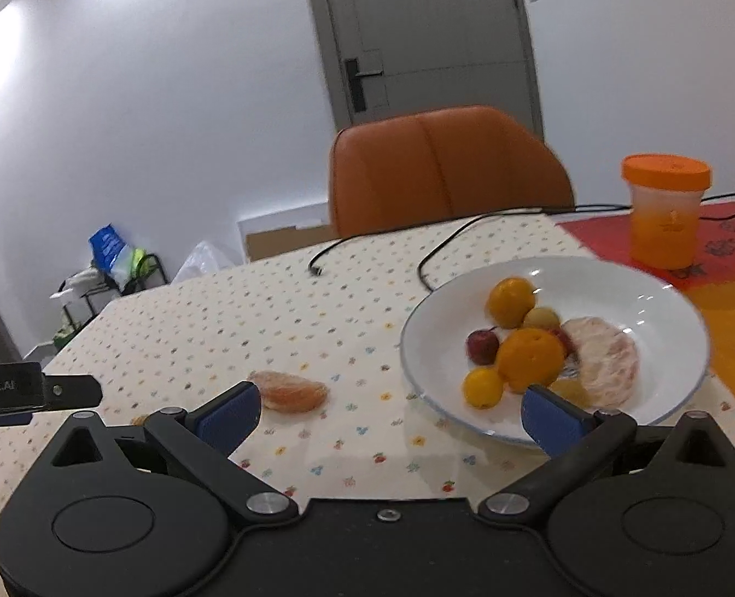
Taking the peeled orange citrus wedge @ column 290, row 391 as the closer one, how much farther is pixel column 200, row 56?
Approx. 117 cm.
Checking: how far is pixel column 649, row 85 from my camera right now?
Approx. 77 cm.
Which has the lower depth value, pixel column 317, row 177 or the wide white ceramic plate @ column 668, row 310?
The wide white ceramic plate @ column 668, row 310.
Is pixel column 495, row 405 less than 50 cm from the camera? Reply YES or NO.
YES.
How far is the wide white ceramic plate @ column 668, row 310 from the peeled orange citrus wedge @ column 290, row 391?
Approx. 27 cm.
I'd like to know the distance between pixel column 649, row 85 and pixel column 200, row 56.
Approx. 169 cm.
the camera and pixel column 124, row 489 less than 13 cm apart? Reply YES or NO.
YES.
